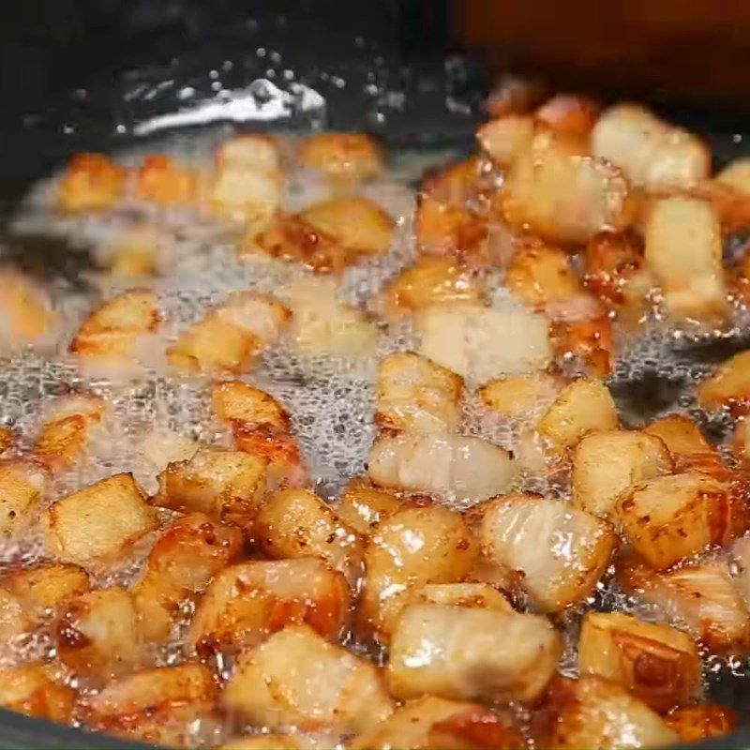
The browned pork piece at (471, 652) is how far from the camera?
It's about 24.3cm away.
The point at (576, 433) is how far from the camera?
It's about 29.9cm away.
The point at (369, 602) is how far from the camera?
It's about 26.6cm away.
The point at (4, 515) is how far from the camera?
It's about 28.2cm away.
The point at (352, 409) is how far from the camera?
It's about 31.5cm away.
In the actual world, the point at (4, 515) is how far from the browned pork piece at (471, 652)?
Looks like 7.7cm.
